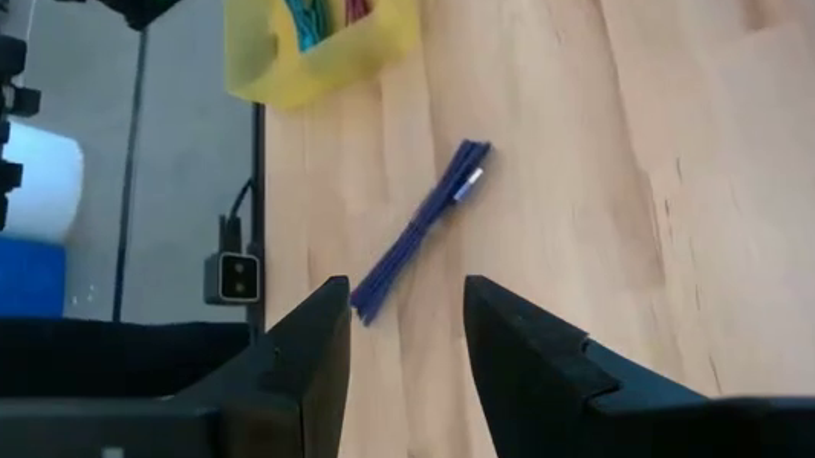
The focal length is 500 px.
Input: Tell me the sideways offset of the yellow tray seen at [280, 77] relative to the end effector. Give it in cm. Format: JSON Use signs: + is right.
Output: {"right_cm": -8.9}
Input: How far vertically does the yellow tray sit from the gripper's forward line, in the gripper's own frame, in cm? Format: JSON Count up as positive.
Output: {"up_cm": 1.1}
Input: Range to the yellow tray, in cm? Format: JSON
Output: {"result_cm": 44.9}
